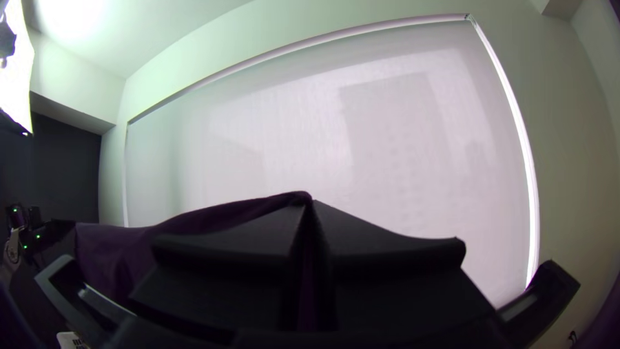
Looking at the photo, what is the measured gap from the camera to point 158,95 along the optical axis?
37.42 inches

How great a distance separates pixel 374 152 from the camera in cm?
64.3

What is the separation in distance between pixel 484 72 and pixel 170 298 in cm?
89.5

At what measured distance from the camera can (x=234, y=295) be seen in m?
0.03

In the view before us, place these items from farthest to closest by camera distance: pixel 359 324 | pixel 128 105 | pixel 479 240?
pixel 128 105 > pixel 479 240 > pixel 359 324

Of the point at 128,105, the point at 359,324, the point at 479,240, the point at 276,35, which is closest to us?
the point at 359,324

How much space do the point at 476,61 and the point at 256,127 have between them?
84.5cm

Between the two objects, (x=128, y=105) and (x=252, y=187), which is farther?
(x=128, y=105)

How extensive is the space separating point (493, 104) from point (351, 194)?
580 mm

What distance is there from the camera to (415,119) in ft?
2.05

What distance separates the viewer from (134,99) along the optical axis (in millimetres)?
1026

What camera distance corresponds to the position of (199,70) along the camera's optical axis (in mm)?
887

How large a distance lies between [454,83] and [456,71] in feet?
0.17

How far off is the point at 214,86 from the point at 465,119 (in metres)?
0.95

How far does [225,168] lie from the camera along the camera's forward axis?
0.77 meters

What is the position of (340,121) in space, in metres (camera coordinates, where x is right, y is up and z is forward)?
(0.094, 0.082, 0.685)

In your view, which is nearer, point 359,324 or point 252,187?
point 359,324

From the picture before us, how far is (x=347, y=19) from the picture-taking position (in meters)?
0.73

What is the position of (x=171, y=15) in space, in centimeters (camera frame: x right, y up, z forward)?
(-72.2, 68.7, 82.9)

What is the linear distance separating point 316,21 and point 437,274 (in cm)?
89.8

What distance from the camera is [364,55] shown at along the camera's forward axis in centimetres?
70.0

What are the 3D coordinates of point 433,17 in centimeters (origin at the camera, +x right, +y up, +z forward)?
(47.3, 50.4, 64.7)
